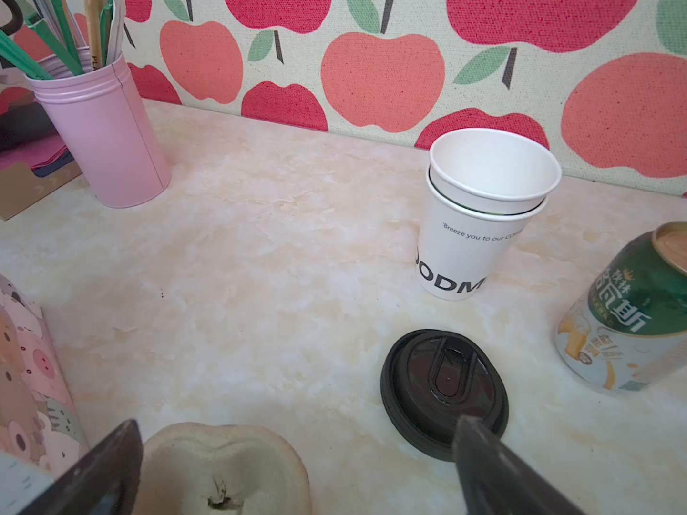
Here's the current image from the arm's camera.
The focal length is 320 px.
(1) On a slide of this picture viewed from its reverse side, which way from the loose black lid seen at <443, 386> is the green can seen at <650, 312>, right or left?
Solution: left
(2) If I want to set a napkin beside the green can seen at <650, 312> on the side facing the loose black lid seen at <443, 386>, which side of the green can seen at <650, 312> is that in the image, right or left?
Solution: left
